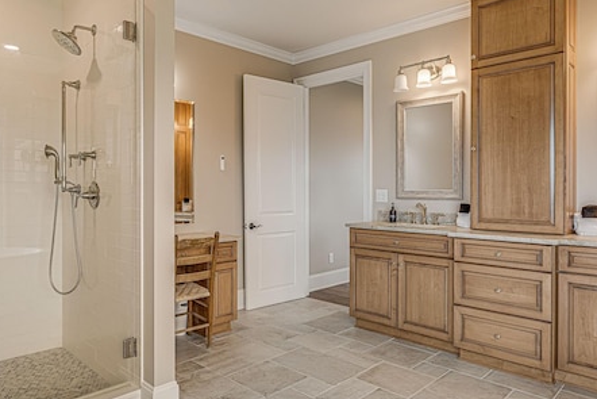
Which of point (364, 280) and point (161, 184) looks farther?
point (364, 280)

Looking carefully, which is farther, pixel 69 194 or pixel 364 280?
pixel 364 280

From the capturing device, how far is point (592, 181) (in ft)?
10.4

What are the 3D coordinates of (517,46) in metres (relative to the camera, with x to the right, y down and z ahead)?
(1.58, -1.10, 3.16)

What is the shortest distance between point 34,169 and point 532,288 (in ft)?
10.9

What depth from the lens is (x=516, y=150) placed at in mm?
3174

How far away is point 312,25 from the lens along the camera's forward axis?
14.1 feet

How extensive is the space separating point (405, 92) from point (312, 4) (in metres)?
1.23

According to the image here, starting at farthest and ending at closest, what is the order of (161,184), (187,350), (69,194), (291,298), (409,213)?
(291,298) → (409,213) → (187,350) → (69,194) → (161,184)

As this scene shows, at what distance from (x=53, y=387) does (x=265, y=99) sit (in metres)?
3.30

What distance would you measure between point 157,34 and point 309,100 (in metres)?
3.17

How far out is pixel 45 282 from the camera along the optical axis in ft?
9.49

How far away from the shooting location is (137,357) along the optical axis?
8.33 feet

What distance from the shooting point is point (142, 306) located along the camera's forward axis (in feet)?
8.25

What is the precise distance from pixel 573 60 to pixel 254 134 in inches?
114

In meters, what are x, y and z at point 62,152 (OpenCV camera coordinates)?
(-1.55, -0.31, 2.89)

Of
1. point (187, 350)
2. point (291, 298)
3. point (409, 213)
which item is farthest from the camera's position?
point (291, 298)

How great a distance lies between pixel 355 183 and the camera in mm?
6186

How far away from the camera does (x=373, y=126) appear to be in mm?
4570

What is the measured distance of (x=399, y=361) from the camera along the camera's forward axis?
3.26 metres

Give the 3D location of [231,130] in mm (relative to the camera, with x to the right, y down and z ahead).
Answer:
(-708, -731, 4651)

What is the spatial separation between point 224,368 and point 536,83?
9.73 ft

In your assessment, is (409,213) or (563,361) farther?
(409,213)
